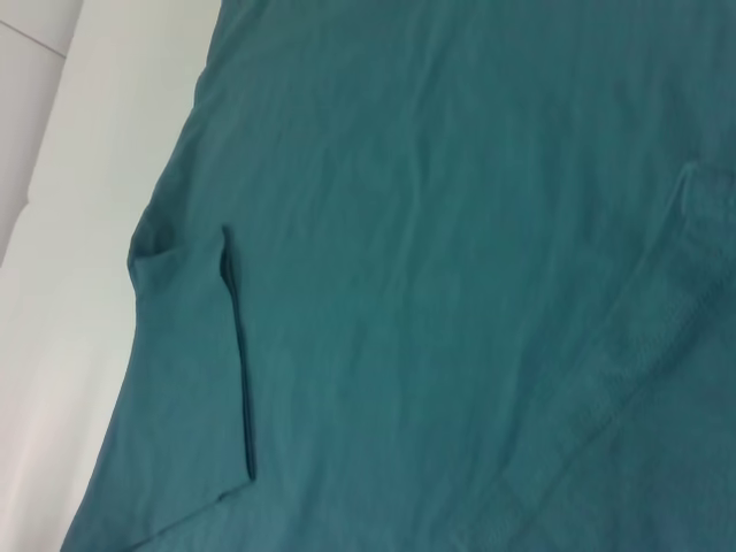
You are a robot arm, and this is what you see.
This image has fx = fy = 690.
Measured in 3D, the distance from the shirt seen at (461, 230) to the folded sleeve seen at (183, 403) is twenty-two centimetres.
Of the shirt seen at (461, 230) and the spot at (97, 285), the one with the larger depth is the spot at (97, 285).
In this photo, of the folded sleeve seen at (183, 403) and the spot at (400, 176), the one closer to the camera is the spot at (400, 176).
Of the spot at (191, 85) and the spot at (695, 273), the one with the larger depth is the spot at (191, 85).
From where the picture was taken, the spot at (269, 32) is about fifty-three centimetres away.
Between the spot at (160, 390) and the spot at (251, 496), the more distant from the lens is the spot at (160, 390).
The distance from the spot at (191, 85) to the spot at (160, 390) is twenty-seven centimetres.
